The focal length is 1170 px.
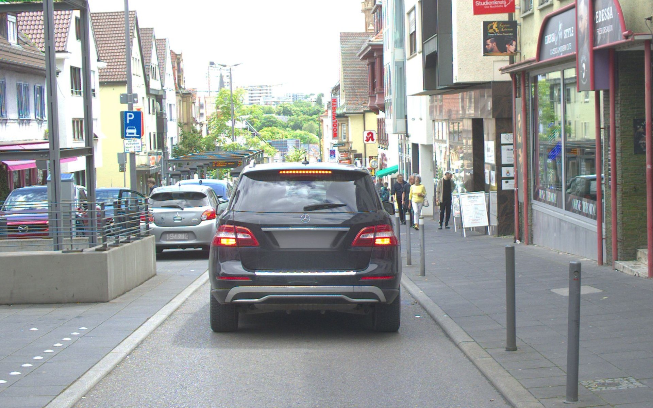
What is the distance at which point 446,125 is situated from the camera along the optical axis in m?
40.3

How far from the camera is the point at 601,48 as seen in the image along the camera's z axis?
53.9 feet

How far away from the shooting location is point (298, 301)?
1066cm

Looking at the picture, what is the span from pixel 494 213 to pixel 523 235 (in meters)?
1.51

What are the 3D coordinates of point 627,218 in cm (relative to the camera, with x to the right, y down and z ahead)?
(434, 26, 1669)

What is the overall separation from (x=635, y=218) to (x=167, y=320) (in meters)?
7.26

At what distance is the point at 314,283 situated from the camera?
10822mm

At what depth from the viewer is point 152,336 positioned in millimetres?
11499

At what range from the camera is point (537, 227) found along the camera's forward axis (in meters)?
23.3

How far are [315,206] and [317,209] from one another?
0.11m

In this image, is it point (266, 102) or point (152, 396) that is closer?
point (152, 396)

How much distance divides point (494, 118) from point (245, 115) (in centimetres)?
3676

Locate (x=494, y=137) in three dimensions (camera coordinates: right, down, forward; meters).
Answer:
(4.24, -1.54, 29.02)

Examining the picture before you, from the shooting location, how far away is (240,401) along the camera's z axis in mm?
8199

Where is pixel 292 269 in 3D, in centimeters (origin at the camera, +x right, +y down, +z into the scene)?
(-30, 65, 1096)

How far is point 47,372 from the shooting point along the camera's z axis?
9313mm

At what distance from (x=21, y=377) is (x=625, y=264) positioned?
10098 mm

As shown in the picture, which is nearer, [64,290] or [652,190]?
[64,290]

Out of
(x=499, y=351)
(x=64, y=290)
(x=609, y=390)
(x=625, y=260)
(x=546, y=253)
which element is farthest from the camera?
(x=546, y=253)

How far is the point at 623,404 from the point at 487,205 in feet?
70.1

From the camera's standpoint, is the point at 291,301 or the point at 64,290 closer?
the point at 291,301

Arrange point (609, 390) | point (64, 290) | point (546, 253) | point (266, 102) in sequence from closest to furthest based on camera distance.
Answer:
point (609, 390) → point (64, 290) → point (546, 253) → point (266, 102)

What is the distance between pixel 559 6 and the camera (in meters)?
20.6
